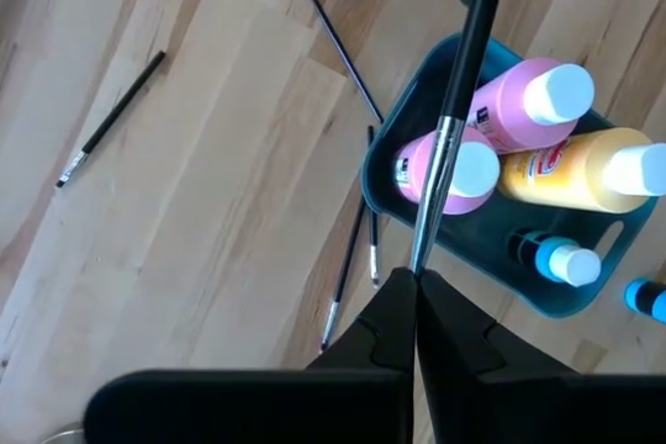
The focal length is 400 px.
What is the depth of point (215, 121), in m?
0.336
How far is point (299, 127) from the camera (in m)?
0.343
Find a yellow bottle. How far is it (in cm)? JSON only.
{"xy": [585, 173], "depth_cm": 23.0}
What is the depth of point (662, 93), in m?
0.369
